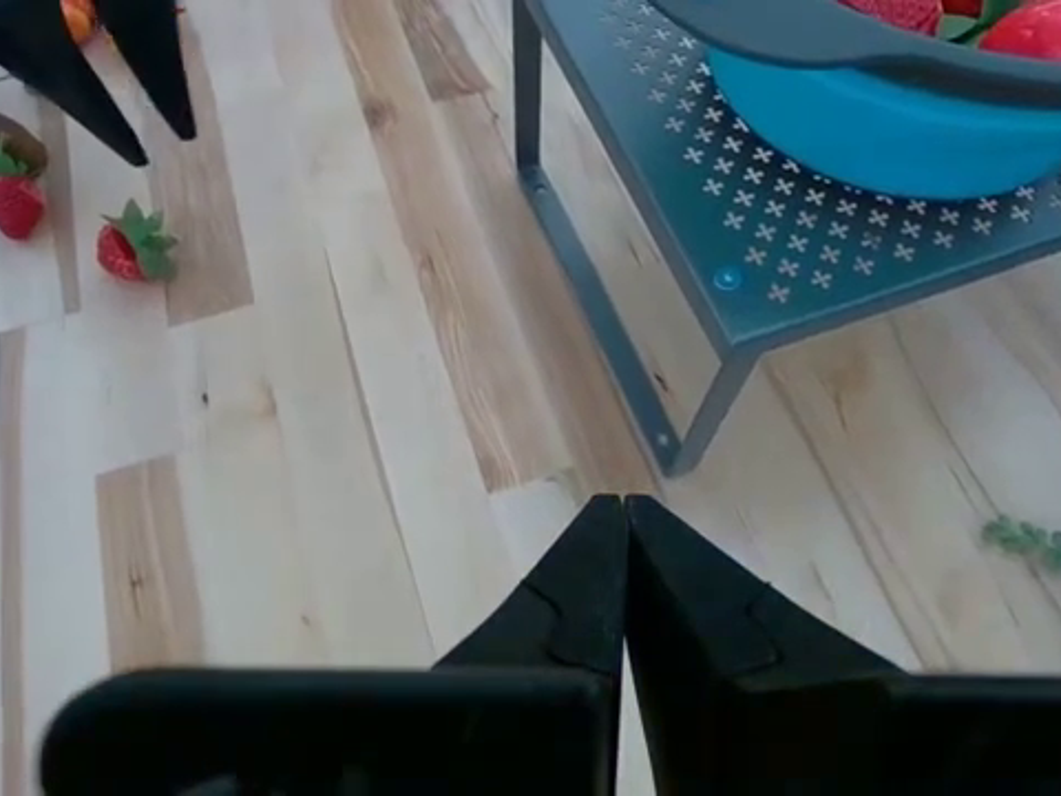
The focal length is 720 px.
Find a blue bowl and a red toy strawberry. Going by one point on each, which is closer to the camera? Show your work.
Blue bowl: pixel (911, 142), depth ≈ 20.7 cm
Red toy strawberry: pixel (135, 244), depth ≈ 37.2 cm
Comparison: 20.7 < 37.2
Answer: blue bowl
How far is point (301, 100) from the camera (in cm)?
45.7
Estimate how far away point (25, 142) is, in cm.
40.9
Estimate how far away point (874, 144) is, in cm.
21.4
